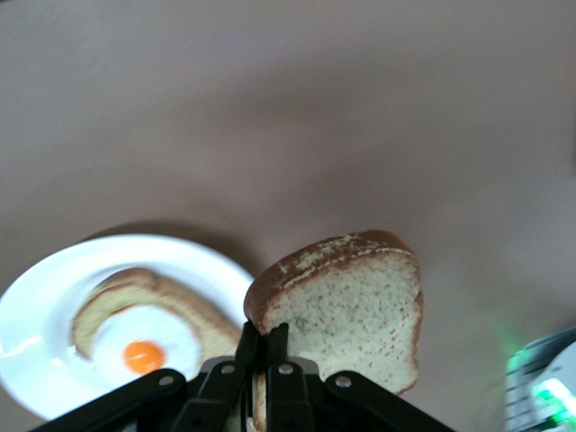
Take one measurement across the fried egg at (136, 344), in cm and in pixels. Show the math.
True size ≈ 9.0 cm
Edge pixels: (93, 348), (196, 339)
Size in pixels = √((196 - 93)² + (348 - 339)²) = 103 px
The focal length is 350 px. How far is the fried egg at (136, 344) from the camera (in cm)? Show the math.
Depth = focal length · true size / size in pixels = 350 · 9.0 / 103 = 30.6 cm
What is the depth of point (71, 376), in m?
0.31
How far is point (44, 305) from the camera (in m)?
0.28
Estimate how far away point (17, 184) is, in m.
0.25
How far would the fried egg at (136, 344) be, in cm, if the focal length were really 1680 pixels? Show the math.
Depth = focal length · true size / size in pixels = 1680 · 9.0 / 103 = 146.8 cm
